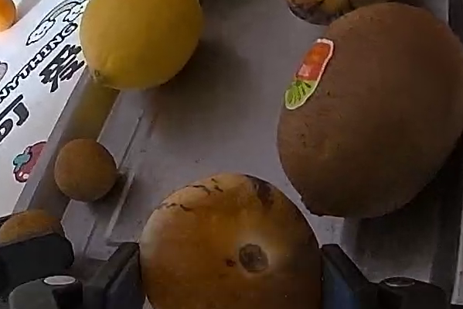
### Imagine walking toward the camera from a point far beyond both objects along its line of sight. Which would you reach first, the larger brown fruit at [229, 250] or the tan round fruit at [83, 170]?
The tan round fruit.

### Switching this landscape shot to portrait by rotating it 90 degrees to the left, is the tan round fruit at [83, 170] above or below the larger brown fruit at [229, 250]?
Below.

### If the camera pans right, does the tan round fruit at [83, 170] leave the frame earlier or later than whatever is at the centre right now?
Earlier.

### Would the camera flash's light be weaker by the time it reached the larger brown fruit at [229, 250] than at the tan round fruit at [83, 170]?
No.

